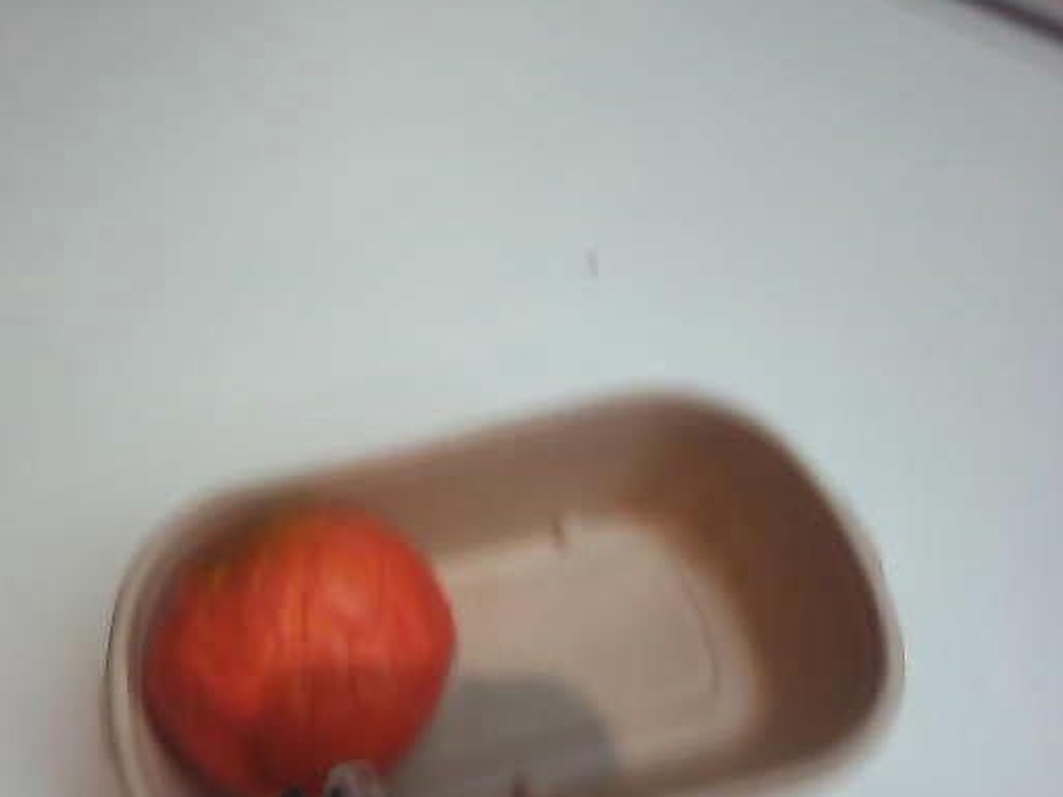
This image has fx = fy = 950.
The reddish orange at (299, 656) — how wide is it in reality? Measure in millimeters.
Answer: Probably around 78 mm.
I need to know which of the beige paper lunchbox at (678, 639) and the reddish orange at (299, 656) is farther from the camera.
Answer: It's the beige paper lunchbox.
